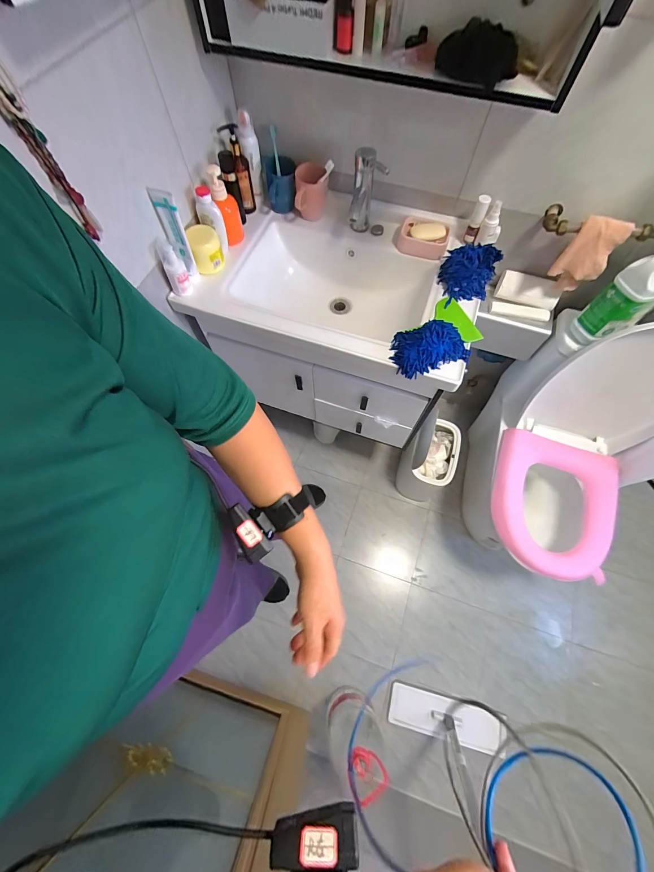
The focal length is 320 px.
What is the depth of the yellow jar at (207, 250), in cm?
77.9
